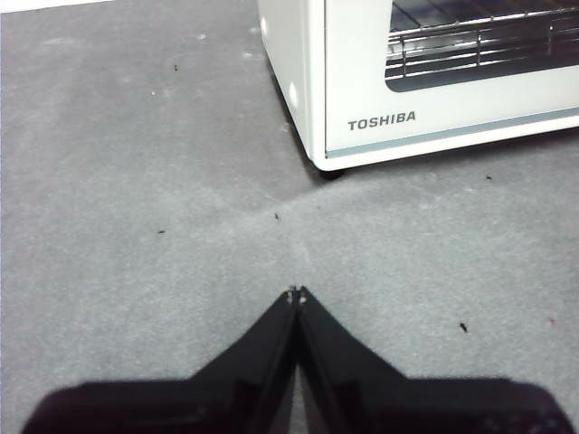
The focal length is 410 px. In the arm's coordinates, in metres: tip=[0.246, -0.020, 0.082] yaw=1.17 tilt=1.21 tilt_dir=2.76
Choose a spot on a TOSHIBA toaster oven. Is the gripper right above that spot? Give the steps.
TOSHIBA toaster oven: pixel (384, 80)
Spot straight below the gripper: (310, 423)
Error right in the picture ≈ 0.047 m
Error up in the picture ≈ 0.140 m
Picture right, in the arm's axes = (cos(yaw), sin(yaw)) = (cos(1.17), sin(1.17)) = (0.390, 0.921)
Picture up, in the arm's axes = (-sin(yaw), cos(yaw)) = (-0.921, 0.390)
Move = error right × picture right + error up × picture up = 0.047 × (0.390, 0.921) + 0.140 × (-0.921, 0.390) = (-0.111, 0.098) m
Goal = tip + move = (0.246, -0.020) + (-0.111, 0.098) = (0.135, 0.078) m
Length of the move = √((-0.111)² + 0.098²) = 0.148 m
Lined up (within 0.02 m)? 0.148 ≥ 0.02, so no
